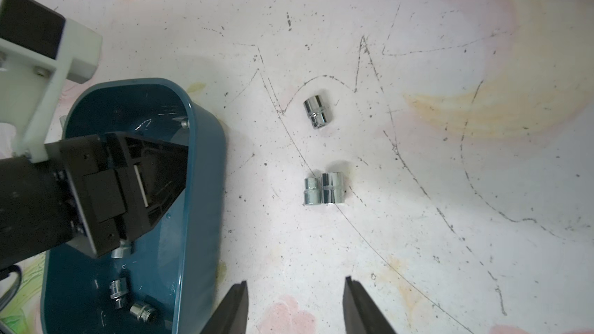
Query: Give the depth of the box @ 200,182 relative to the camera.
Result: 198mm.
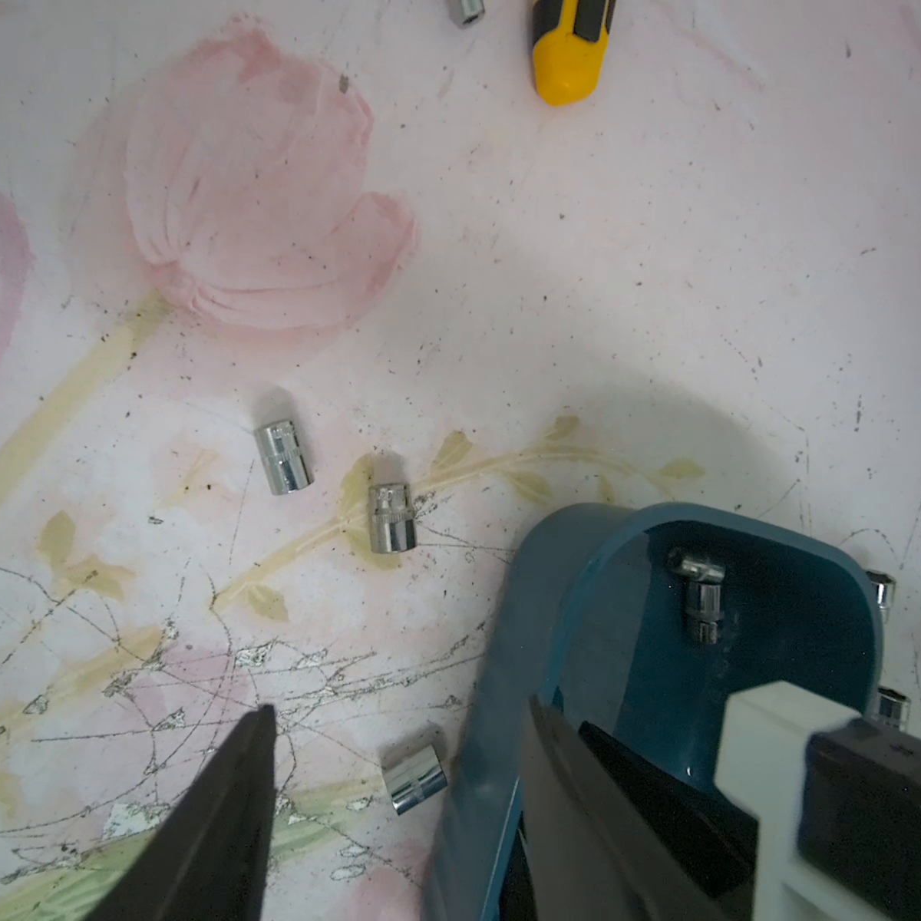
Query: Give the depth of the loose socket @ 417,777 relative to the camera.
Result: 228mm.
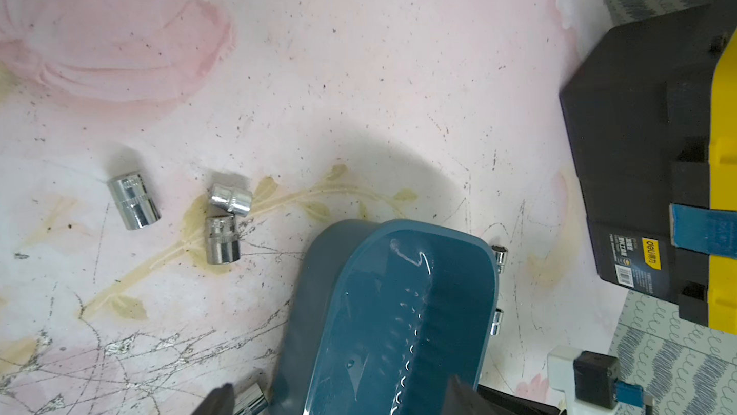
Query: Give the depth of the box @ 389,337 relative to the camera.
Result: 313mm.
